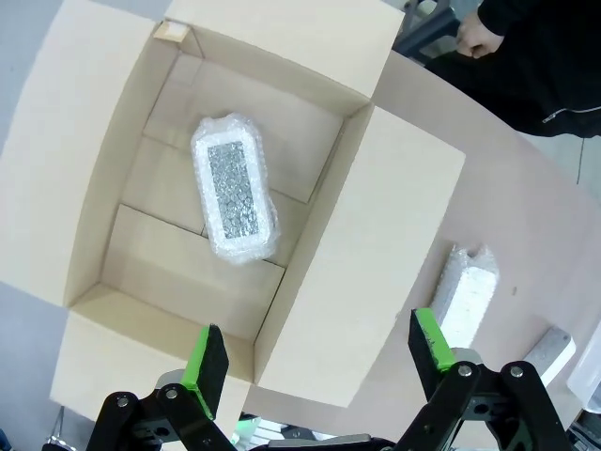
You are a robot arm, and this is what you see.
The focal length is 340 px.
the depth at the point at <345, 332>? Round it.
37 centimeters
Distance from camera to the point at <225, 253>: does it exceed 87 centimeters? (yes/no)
no
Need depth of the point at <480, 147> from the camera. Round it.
46 centimeters
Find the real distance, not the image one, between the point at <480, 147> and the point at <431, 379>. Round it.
46 centimeters
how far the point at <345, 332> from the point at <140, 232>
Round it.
30 centimeters
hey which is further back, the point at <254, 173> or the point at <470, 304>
the point at <470, 304>
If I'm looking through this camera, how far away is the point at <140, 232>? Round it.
43 centimeters
